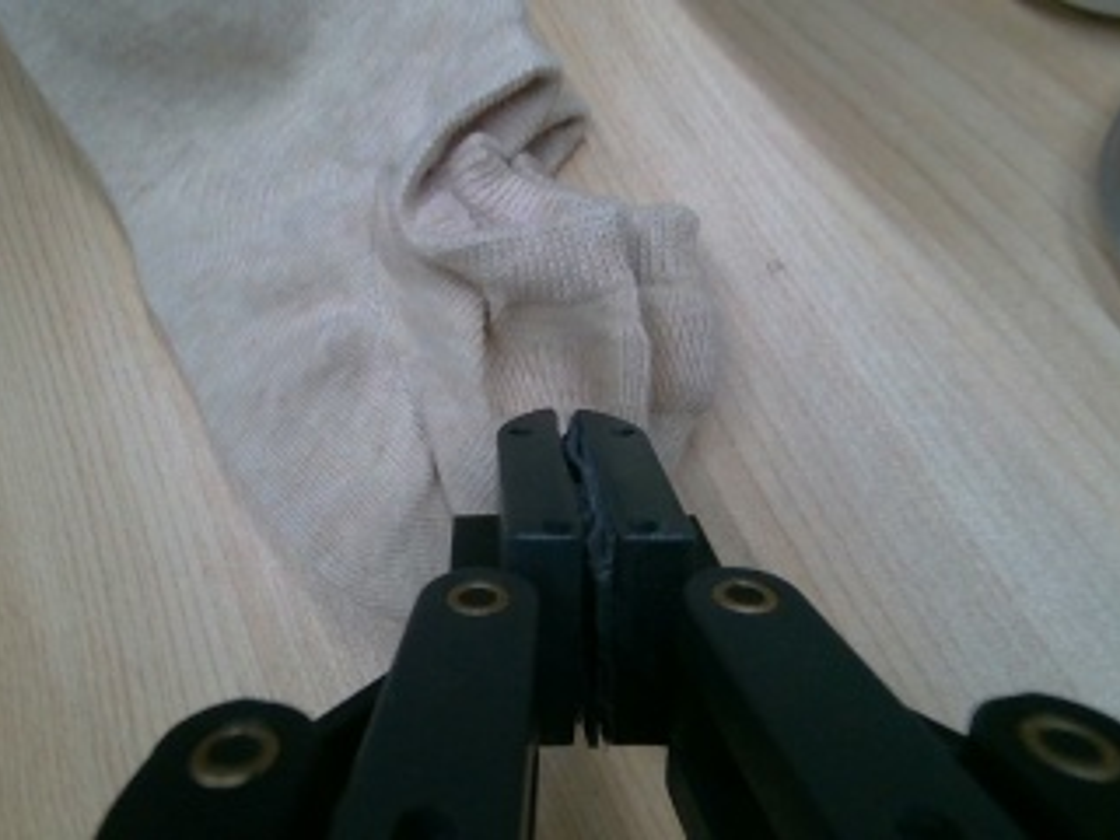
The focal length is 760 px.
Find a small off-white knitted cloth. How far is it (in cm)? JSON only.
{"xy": [400, 295], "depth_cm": 12.0}
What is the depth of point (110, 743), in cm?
11.9
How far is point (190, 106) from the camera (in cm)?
15.8
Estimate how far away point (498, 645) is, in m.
0.057
